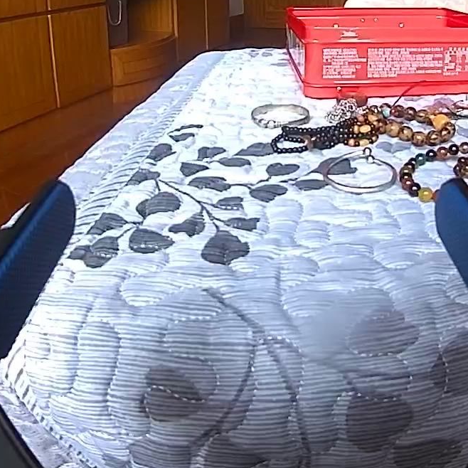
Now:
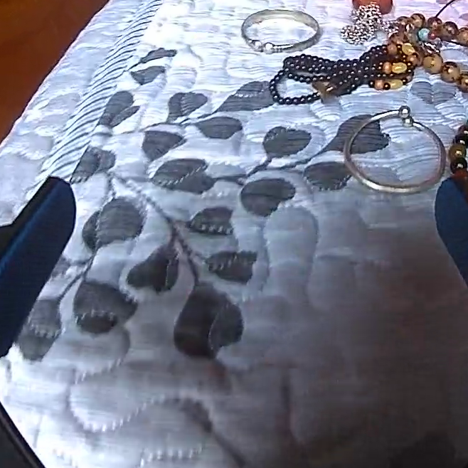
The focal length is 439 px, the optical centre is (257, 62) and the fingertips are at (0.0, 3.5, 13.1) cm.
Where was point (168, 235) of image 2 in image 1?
[198, 209]
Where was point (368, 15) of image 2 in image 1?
[347, 105]
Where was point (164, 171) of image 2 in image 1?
[196, 181]
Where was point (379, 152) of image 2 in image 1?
[348, 174]
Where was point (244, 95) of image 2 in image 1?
[252, 149]
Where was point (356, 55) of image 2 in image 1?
[334, 123]
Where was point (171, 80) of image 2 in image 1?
[199, 140]
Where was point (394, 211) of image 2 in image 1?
[357, 201]
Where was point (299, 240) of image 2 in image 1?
[290, 212]
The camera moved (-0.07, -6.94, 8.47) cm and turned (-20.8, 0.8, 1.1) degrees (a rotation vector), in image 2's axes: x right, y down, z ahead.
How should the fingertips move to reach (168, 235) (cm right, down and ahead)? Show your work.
Same point in image 1: (198, 209)
Lens distortion: large, but it has little effect on this depth
With the camera's turn undone = (198, 209) rotated by (20.8, -0.8, -1.1) degrees = (196, 46)
Shift in y = 46 - 235 = -189 px
Pixels from centre = 46 - 62 = -16 px
Depth = (focal length * move down - pixels from centre * move ahead) / shift = (439 * (-6.94) - (-16) * 8.47) / (-189) = (-3046.66 - (-135.52)) / (-189) = -2911.14 / (-189) = 15.4 cm
Right of the camera ~ -3.4 cm
Down from the camera ~ 6.5 cm
From the fingertips = (right, down, depth) - fingertips = (-3.4, 6.5, 15.4) - (0.0, 3.5, 13.1) = (-3.4, 3.0, 2.3) cm
Would closing now pinch that exact spot? no
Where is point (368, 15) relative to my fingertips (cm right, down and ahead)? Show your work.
Same point in image 1: (347, 105)
Lens distortion: small
With the camera's turn undone = (347, 105) rotated by (20.8, -0.8, -1.1) degrees = (343, -59)
Shift in y = -59 - 15 = -74 px
Pixels from centre = -59 - 62 = -121 px
Depth = (focal length * move down - pixels from centre * move ahead) / shift = (439 * (-6.94) - (-121) * 8.47) / (-74) = (-3046.66 - (-1024.87)) / (-74) = -2021.79 / (-74) = 27.3 cm
Right of the camera ~ 7.2 cm
Down from the camera ~ -3.0 cm
From the fingertips = (right, down, depth) - fingertips = (7.2, -3.0, 27.3) - (0.0, 3.5, 13.1) = (7.2, -6.5, 14.2) cm
Would closing now pinch that exact spot? no
